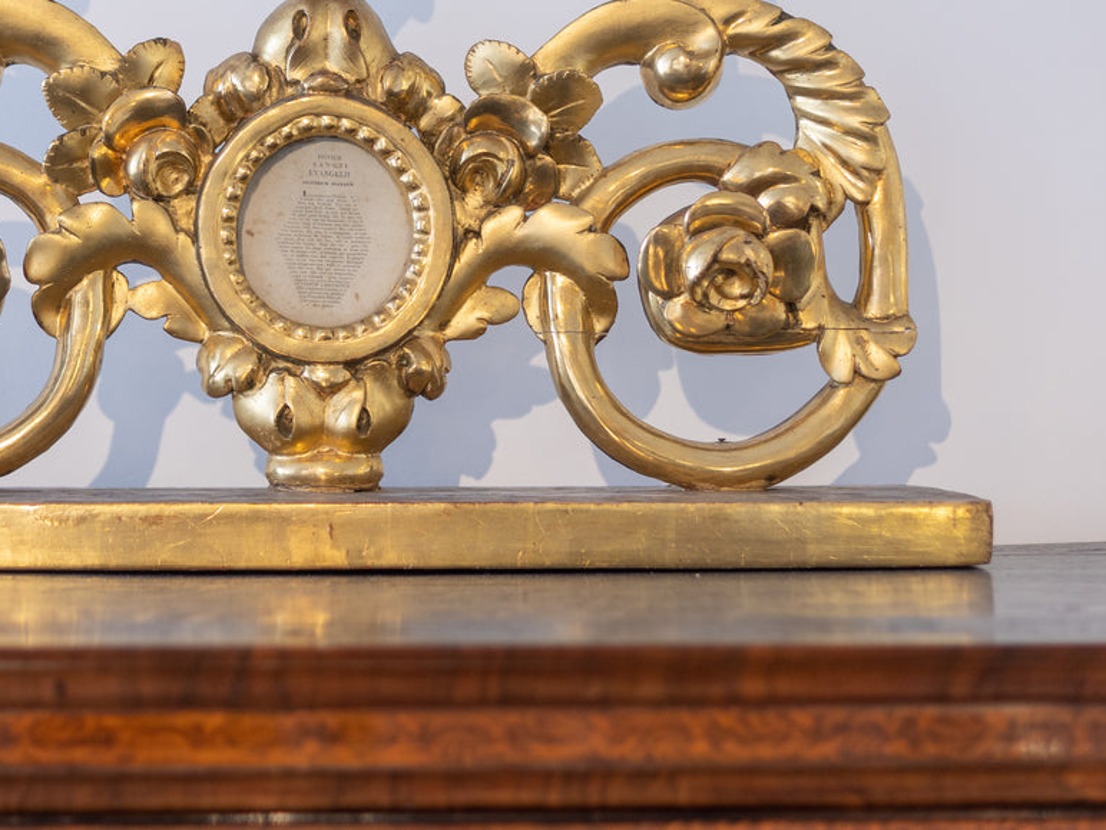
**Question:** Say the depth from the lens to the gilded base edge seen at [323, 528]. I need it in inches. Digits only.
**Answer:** 40.2

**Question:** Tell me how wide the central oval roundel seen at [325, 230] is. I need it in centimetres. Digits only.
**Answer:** 9.7

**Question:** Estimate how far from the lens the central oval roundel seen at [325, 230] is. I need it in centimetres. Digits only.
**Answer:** 106.6

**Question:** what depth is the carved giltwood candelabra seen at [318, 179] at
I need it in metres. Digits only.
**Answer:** 1.066

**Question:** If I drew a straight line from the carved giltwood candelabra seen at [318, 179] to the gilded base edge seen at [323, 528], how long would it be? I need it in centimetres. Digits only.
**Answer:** 13.5

